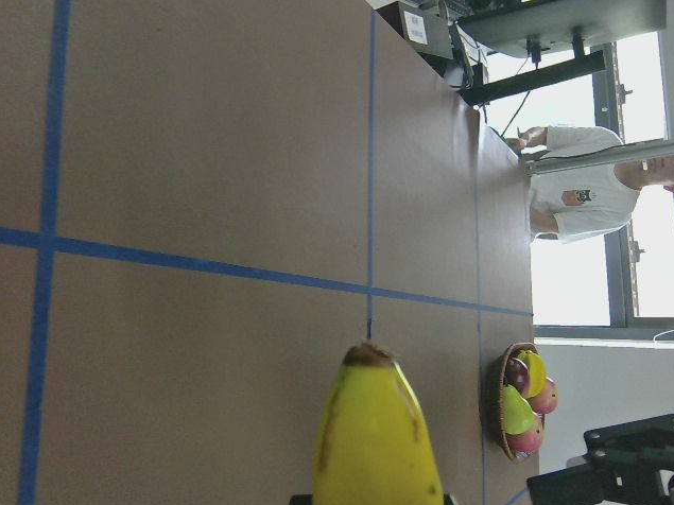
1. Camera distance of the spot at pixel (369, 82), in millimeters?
668 millimeters
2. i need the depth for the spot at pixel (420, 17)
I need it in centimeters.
92.5 centimeters
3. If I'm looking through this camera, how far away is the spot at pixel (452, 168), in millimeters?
889 millimeters
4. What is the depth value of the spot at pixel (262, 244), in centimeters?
48.0 centimeters
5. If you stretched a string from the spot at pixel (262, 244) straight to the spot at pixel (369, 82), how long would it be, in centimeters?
31.4 centimeters
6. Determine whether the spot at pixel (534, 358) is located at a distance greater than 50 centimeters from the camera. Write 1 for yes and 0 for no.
1
